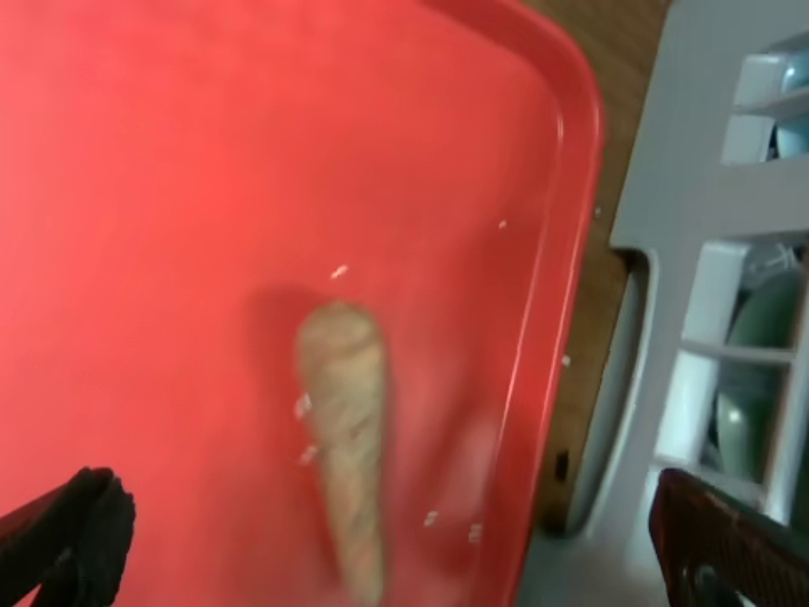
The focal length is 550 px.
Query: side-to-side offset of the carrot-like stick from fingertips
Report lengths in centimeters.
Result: 1.7 to the left
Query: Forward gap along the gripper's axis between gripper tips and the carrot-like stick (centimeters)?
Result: 10.0
